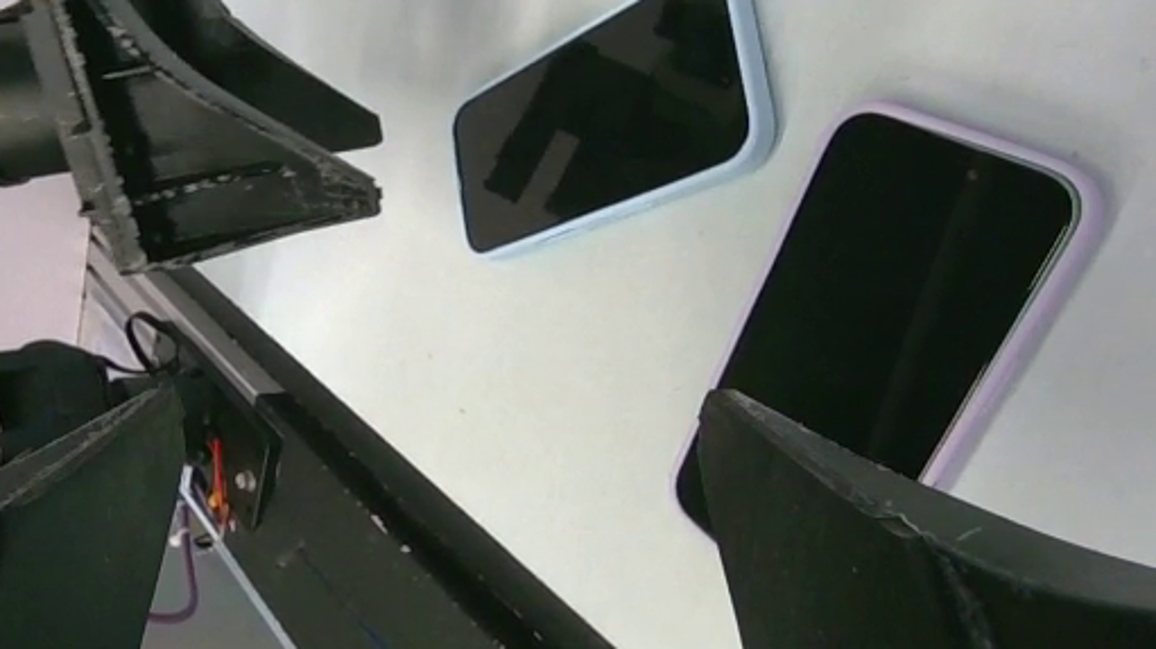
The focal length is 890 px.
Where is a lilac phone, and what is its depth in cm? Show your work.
Position in the image: (939, 240)
Edges: (787, 226), (1035, 342)
Apparent span = √((1035 - 787)² + (342 - 226)²) = 274 px
Actual span ≈ 7.4 cm
Depth = focal length · actual span / apparent span = 890 · 7.4 / 274 = 24.0 cm
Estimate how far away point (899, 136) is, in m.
0.25
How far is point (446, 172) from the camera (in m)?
0.42
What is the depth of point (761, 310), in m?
0.28
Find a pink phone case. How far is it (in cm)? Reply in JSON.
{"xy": [1084, 236], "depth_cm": 21.8}
